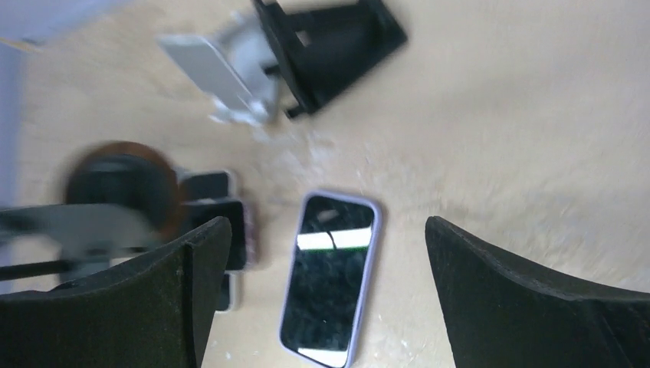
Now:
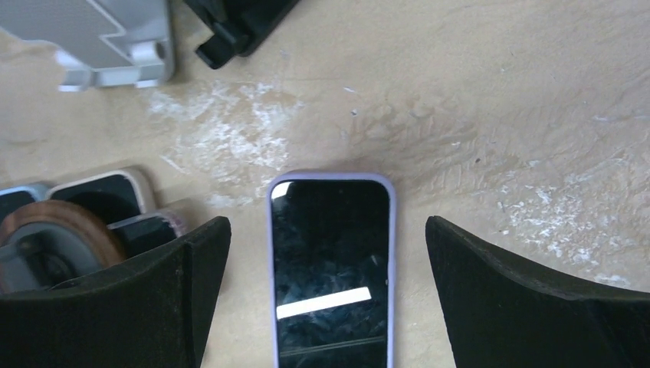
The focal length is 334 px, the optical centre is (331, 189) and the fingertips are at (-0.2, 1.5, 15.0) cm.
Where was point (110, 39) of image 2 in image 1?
[241, 95]
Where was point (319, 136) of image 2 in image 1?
[343, 171]
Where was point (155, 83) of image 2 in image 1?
[260, 124]
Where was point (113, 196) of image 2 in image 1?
[217, 183]
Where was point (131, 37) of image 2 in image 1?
[252, 96]
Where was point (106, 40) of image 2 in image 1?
[239, 96]
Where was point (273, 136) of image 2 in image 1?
[316, 166]
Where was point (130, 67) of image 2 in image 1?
[248, 112]
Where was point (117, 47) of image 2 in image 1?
[243, 100]
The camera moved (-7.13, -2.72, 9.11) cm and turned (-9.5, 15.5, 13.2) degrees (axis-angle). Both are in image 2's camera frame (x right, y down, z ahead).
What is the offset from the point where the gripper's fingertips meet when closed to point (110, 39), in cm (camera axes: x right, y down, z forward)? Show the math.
Same point in image 1: (241, 95)
Lens distortion: small, but there's too little parallax to triangulate reliably
Estimated depth ≈ 17.3 cm
Right of the camera ≈ -11.6 cm
Down from the camera ≈ -7.9 cm
From the fingertips = (right, down, depth) - fingertips = (-11.6, -7.9, 17.3) - (-0.2, 1.5, 15.0) = (-11.4, -9.4, 2.3) cm
Between the fingers? no
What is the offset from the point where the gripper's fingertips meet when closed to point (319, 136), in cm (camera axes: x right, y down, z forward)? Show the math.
Same point in image 1: (343, 171)
Lens distortion: small
With the camera's turn undone = (343, 171) rotated by (9.5, -15.5, -13.2) degrees = (240, 122)
Parallax in x = 240 - 319 = -79 px
Pixels from centre = 240 - 331 = -91 px
Depth = (focal length * move right - pixels from centre * move ahead) / parallax = (334 * (-7.13) - (-91) * 9.11) / (-79) = (-2381.42 - (-829.01)) / (-79) = -1552.41 / (-79) = 19.7 cm
Right of the camera = (x - centre x) * depth / focal length = (319 - 331) * 19.7 / 334 = -0.7 cm
Down from the camera = (y - centre y) * depth / focal length = (136 - 189) * 19.7 / 334 = -3.1 cm
From the fingertips = (right, down, depth) - fingertips = (-0.7, -3.1, 19.7) - (-0.2, 1.5, 15.0) = (-0.5, -4.6, 4.7) cm
Between the fingers? no
